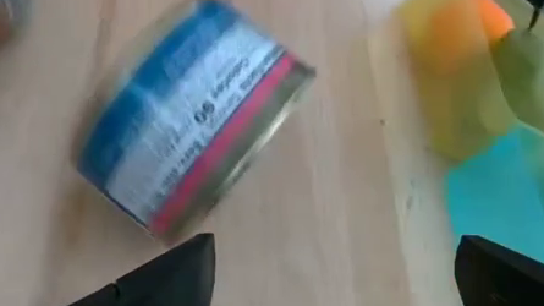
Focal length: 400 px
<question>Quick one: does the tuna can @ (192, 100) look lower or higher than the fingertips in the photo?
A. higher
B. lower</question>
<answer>A</answer>
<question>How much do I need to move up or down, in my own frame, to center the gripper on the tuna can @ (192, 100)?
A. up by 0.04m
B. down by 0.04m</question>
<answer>A</answer>
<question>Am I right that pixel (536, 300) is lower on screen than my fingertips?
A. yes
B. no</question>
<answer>A</answer>
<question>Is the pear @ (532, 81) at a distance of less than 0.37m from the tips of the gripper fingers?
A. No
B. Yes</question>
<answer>B</answer>
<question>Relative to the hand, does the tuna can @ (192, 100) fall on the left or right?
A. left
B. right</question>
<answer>A</answer>
